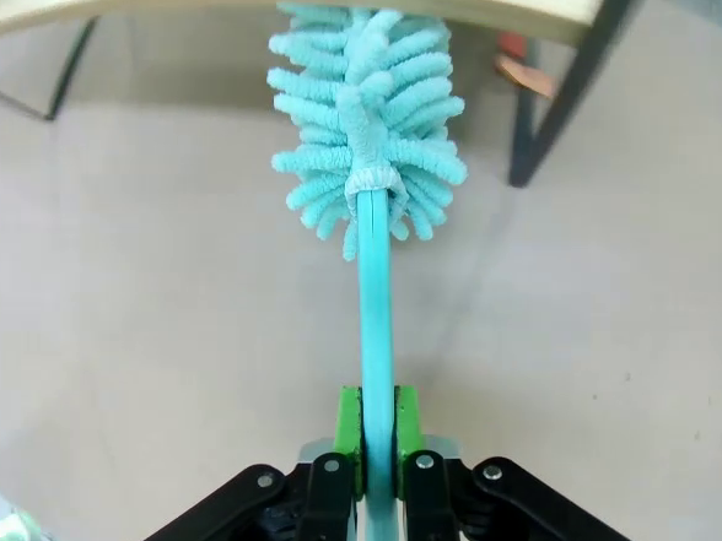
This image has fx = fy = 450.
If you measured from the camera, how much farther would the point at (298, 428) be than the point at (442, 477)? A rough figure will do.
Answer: Around 0.19 m.
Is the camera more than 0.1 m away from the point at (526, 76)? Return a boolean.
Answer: True
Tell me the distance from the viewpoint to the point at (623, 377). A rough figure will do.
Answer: Around 0.24 m.
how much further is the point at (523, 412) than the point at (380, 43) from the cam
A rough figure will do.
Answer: Around 0.12 m.
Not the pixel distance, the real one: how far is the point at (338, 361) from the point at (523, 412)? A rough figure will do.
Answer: Around 0.12 m.
